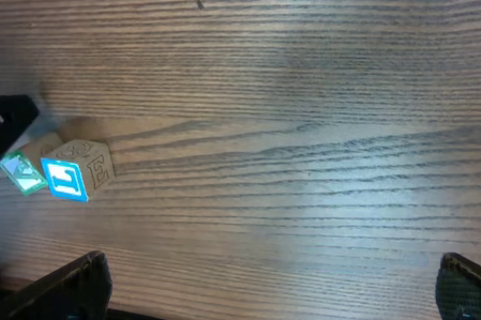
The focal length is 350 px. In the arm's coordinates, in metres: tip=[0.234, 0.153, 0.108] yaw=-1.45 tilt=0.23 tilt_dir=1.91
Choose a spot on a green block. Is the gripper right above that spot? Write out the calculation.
Green block: pixel (15, 165)
Going straight down, the gripper lands at: (318, 113)
Gap right in the image ≈ -0.199 m
Gap up in the image ≈ -0.046 m
Image right, in the arm's axes = (cos(yaw), sin(yaw)) = (cos(-1.45), sin(-1.45)) = (0.121, -0.993)
Image up, in the arm's axes = (-sin(yaw), cos(yaw)) = (0.993, 0.121)
Move = gap right × image right + gap up × image up = -0.199 × (0.121, -0.993) + (-0.046) × (0.993, 0.121) = (-0.070, 0.192) m
Target = tip + move = (0.234, 0.153) + (-0.070, 0.192) = (0.164, 0.345) m
Length of the move = √((-0.070)² + 0.192²) = 0.204 m
Lined up (within 0.02 m)? 0.204 ≥ 0.02, so no
